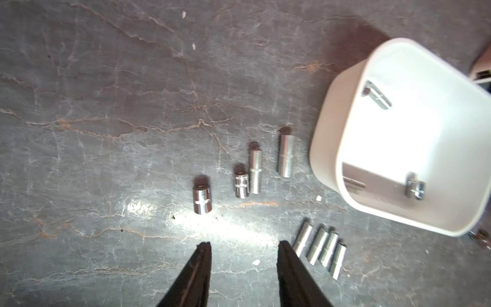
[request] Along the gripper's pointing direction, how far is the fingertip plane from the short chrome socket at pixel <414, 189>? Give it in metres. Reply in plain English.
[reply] Depth-wise, along the approach, the short chrome socket at pixel <414, 189> lies in front of the fingers by 0.150 m.
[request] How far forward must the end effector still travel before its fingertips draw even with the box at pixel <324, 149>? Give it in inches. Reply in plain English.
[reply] Only counting the approach direction, the box at pixel <324, 149> is forward of the fingertip plane by 4.1 in.
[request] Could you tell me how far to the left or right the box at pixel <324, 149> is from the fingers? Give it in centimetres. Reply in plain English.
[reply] Relative to the jaws, the side-to-side position of the box at pixel <324, 149> is 8.6 cm to the right.
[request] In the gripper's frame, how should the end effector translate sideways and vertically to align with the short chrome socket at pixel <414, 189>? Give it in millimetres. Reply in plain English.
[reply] The sideways and vertical offset from the gripper's axis to the short chrome socket at pixel <414, 189> is 266 mm to the right and 80 mm down.
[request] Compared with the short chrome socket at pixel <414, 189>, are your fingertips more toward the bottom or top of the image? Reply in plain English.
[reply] The fingertips are nearer the bottom of the image than the short chrome socket at pixel <414, 189>.
